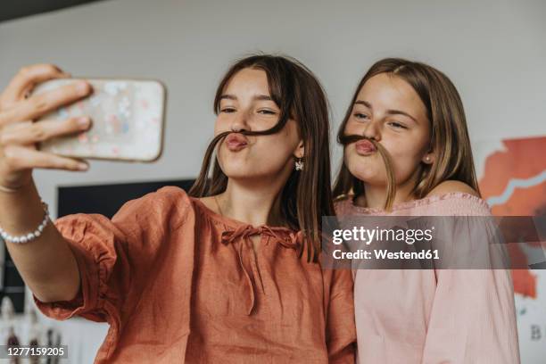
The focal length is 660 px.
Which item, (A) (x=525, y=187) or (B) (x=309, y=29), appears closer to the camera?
(A) (x=525, y=187)

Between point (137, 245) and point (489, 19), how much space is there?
180 cm

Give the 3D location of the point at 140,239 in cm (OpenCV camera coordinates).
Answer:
(-18, 8, 90)

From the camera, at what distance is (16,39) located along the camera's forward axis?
3.43 metres

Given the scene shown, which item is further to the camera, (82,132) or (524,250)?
(524,250)

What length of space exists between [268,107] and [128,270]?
1.22ft

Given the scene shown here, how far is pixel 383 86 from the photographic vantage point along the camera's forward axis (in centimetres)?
116

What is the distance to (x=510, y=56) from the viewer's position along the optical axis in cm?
224

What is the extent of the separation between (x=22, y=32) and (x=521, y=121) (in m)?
2.51

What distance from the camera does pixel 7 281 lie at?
125 inches

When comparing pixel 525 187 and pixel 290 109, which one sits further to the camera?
pixel 525 187

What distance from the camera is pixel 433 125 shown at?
3.86 feet

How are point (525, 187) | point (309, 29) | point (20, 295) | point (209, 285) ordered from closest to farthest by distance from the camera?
point (209, 285)
point (525, 187)
point (309, 29)
point (20, 295)

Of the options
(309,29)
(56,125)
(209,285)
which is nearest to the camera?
(56,125)

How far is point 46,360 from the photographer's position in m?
3.07

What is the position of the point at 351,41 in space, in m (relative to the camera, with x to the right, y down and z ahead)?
(0.30, -0.53, 2.51)

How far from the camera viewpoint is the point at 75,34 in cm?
325

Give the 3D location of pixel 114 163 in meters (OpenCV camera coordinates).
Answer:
(-0.74, -0.09, 3.08)

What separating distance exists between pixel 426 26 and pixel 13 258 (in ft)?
6.46

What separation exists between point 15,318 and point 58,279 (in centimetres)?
265

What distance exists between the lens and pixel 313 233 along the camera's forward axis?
3.66 ft

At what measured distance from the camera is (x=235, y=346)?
0.95 m

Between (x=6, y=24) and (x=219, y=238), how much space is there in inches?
116
